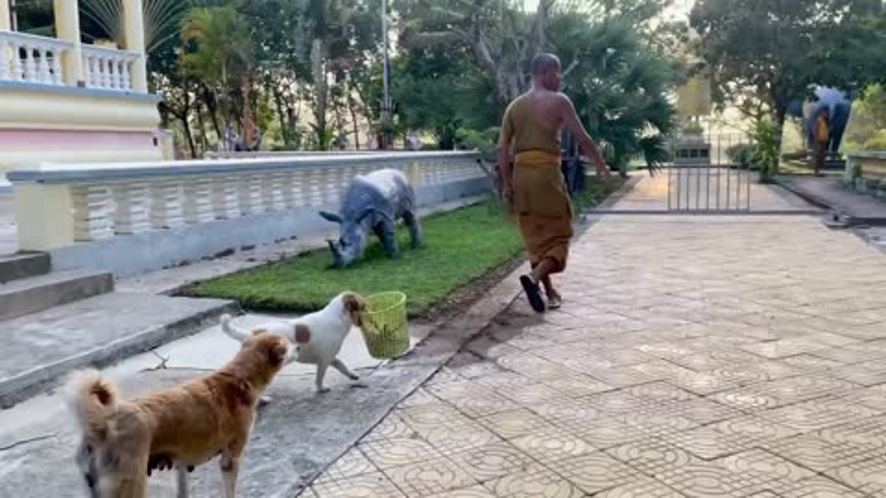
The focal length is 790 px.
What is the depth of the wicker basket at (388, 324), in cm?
408.2
